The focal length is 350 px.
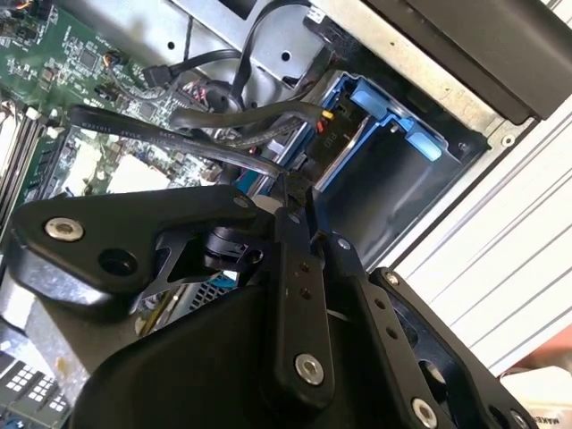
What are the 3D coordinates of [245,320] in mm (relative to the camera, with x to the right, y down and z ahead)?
(-9, 23, 77)

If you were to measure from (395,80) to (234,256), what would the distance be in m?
0.103

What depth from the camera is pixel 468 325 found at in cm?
38.3

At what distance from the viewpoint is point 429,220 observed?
6.31 inches

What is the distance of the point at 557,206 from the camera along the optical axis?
321 mm

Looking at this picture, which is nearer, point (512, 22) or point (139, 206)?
point (139, 206)

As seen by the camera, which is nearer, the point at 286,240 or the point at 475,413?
the point at 475,413

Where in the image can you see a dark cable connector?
(298,185)

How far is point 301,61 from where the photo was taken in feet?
0.660

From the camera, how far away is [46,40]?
0.926ft

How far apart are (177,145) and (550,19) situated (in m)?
0.148

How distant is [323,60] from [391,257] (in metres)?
0.116

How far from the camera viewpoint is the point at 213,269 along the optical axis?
10.4 cm

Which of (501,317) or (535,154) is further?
(501,317)

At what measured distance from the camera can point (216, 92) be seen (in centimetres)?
28.2

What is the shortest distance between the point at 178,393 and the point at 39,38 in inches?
13.17

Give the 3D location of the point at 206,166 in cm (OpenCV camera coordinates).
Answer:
(-6.9, -4.2, 31.3)

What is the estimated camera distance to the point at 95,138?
1.016ft
